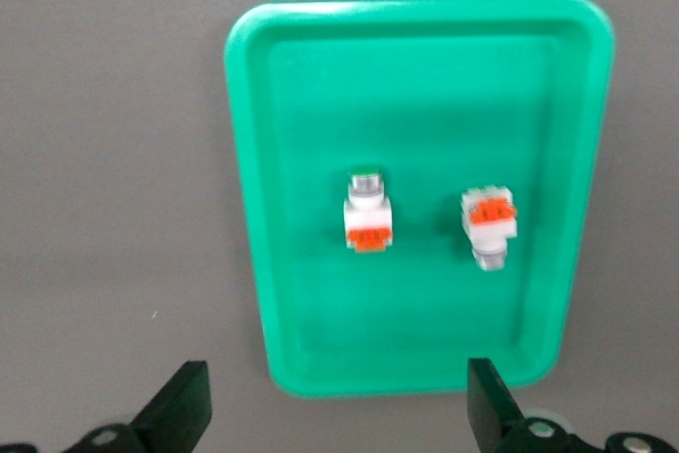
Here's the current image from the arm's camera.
Is the green tray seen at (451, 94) at a distance of less than 600 millimetres from the tips of the gripper fingers? (yes/no) yes
